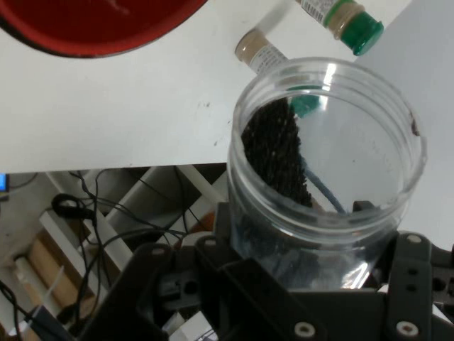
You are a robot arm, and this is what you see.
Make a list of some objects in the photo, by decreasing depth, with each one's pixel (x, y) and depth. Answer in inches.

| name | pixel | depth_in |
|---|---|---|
| spice bottle with green cap | [253, 49] | 17.5 |
| spice bottle with green cap | [348, 20] | 15.8 |
| red bowl | [65, 28] | 8.1 |

